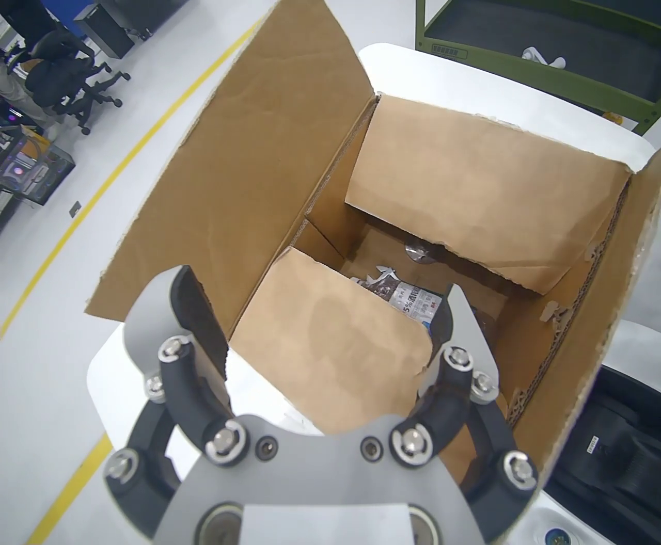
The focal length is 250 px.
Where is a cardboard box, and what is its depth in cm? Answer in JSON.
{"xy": [274, 243], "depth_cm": 25.7}
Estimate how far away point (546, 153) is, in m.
0.206
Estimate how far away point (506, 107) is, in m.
0.405
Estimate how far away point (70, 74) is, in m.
1.741
